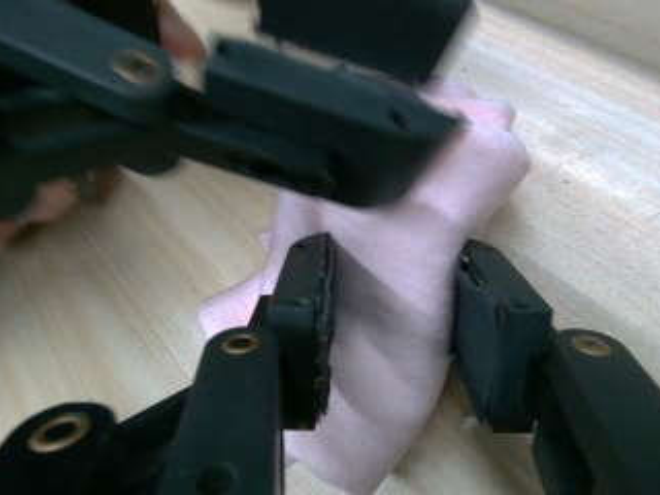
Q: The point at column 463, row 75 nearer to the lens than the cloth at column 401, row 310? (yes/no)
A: No
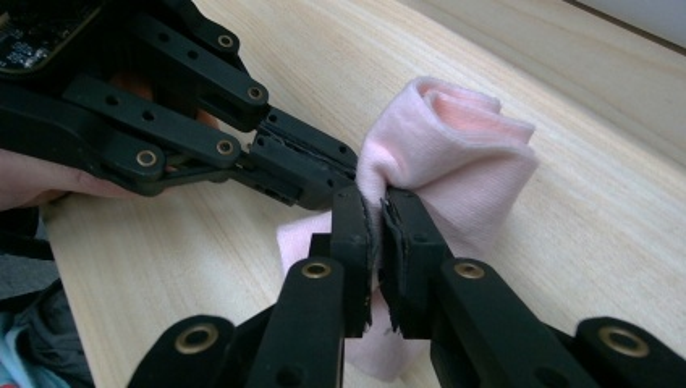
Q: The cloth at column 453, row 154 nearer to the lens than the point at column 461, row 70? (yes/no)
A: Yes
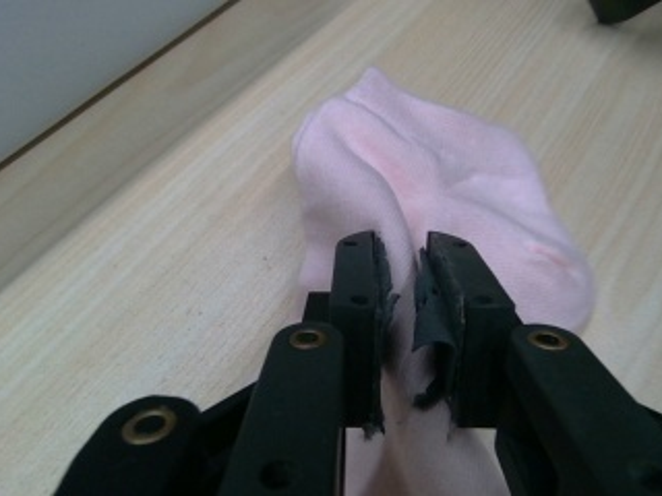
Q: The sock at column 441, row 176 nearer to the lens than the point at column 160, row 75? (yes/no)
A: Yes
